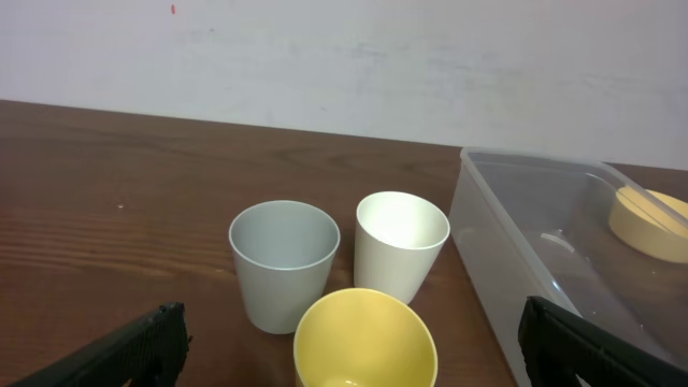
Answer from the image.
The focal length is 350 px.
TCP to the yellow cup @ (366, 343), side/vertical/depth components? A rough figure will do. 1 inch right, 4 inches down and 4 inches forward to get there.
